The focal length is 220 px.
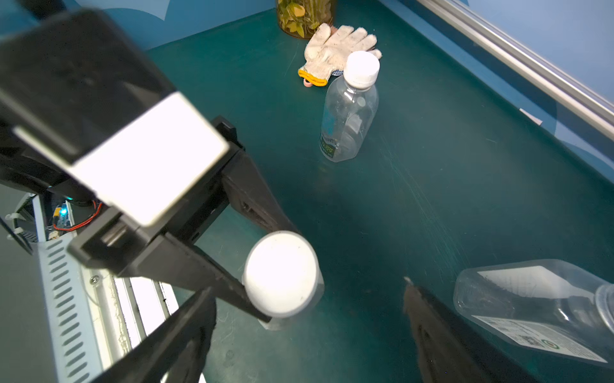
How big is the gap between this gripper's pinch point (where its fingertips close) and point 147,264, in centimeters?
8.5

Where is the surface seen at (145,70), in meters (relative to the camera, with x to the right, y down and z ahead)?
(-0.045, -0.029, 0.060)

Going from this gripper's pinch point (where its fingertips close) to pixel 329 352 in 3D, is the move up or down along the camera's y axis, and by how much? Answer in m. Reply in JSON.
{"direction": "down", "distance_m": 0.150}

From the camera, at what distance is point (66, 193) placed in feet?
0.94

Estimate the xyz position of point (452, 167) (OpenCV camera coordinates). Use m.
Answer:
(0.271, -0.022, 0.400)

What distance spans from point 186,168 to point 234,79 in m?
0.45

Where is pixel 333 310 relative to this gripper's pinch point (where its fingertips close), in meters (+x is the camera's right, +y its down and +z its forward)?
(0.034, 0.113, 0.192)

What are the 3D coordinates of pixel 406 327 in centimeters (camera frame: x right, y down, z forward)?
(13.2, 18.4, 28.5)

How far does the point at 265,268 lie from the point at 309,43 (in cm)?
50.5

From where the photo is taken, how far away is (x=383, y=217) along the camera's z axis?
34.8cm

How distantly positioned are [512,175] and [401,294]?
1.034ft

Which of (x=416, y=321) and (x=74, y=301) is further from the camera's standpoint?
(x=74, y=301)

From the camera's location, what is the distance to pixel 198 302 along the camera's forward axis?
8.3 cm

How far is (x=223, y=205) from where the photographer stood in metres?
0.16

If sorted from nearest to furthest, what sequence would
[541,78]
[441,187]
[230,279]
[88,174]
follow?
[88,174] → [230,279] → [441,187] → [541,78]

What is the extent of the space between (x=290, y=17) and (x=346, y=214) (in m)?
0.43

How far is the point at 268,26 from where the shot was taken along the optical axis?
540mm

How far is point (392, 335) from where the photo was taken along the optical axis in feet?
0.92

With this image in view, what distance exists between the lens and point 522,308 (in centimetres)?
21.1

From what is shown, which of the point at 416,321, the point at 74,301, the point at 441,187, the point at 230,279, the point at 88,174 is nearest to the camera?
the point at 88,174

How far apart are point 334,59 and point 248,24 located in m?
0.25

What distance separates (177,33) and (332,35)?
1.175 ft

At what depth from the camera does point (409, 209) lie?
1.173ft

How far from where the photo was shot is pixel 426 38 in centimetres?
57.1

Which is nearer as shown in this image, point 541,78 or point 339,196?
point 339,196

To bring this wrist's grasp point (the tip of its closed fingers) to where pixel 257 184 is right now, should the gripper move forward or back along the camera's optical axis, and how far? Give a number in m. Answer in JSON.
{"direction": "forward", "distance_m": 0.048}
